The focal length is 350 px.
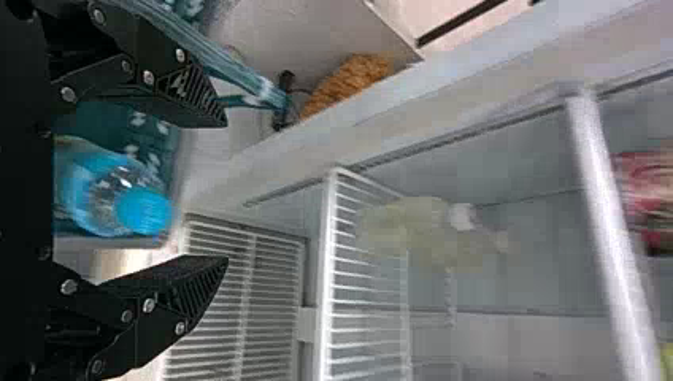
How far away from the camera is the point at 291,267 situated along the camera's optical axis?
2.984 feet

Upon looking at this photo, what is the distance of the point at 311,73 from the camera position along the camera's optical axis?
4.765 feet

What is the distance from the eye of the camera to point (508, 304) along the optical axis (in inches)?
23.18

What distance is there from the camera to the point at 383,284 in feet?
1.69

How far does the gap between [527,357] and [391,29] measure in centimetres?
106.2

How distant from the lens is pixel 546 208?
58.1 cm

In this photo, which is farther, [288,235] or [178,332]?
[288,235]

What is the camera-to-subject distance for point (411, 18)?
1294 mm

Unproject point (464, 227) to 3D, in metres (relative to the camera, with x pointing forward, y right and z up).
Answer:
(0.383, 0.136, -0.043)

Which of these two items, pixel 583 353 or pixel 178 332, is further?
pixel 583 353

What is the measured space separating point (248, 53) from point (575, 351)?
1375 mm

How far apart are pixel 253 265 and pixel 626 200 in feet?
2.43

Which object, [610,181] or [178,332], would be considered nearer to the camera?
[178,332]

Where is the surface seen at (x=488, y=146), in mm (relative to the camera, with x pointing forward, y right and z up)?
(407, 173, 50)

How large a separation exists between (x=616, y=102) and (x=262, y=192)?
0.49 metres

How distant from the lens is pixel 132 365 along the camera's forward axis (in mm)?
113

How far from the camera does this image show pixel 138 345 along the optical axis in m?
0.12

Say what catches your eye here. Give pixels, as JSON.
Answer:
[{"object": "teal basket", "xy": [159, 150]}, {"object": "clear bottle", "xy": [102, 191]}, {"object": "blue cap", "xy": [143, 211]}]
